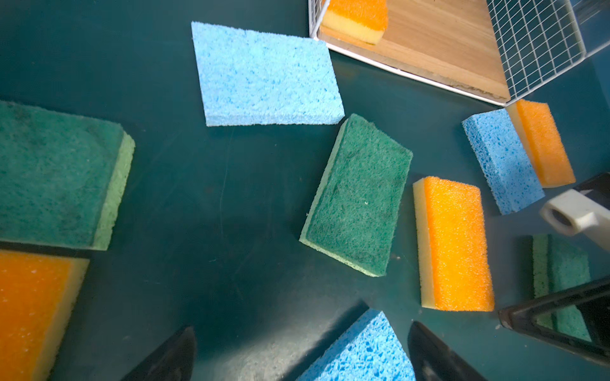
Q1. Along the line the hand is pointing, how far ahead of the fingertips does the blue sponge at [363, 349] lie? (in centimeters)
A1. 2.8 centimeters

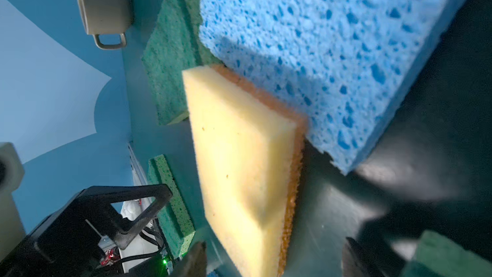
Q2. Along the line the hand is pointing, how far ahead of the fingertips does the yellow sponge lie? (in centimeters)
A2. 1.5 centimeters

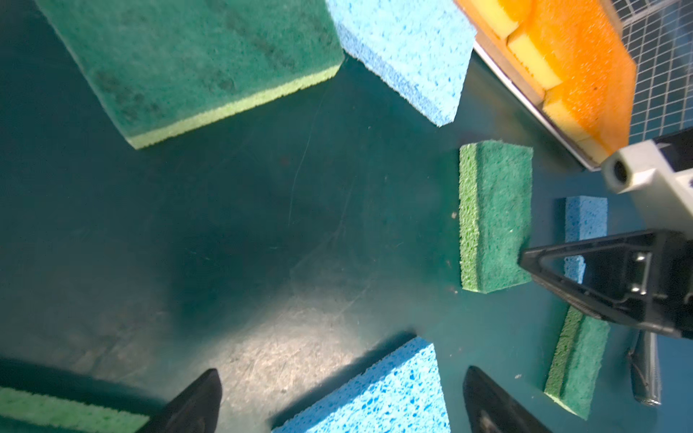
Q3. Along the line the hand is pointing, how far ahead of the fingertips does the pale-green underside at [469, 218] lie? (in centimeters)
A3. 11.9 centimeters

